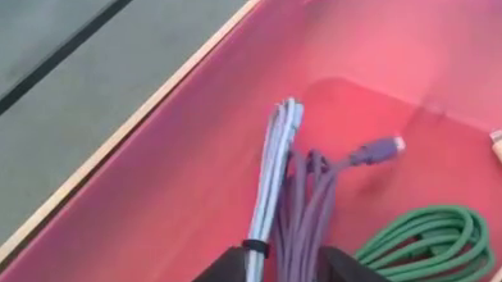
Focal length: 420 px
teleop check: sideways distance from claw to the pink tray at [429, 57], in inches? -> Right 3.0 in.
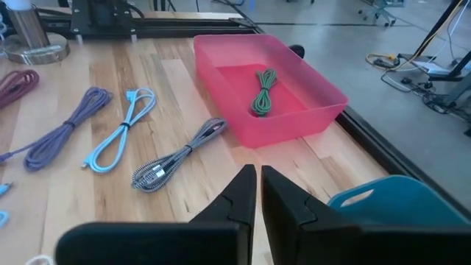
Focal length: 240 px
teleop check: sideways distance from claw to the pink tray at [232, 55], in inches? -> Left 0.8 in.
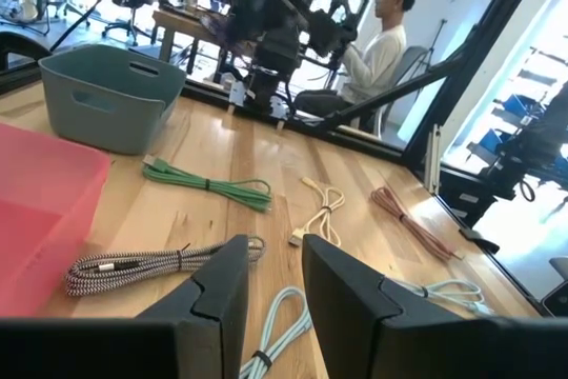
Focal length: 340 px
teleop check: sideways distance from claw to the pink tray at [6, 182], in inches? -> Left 7.9 in.
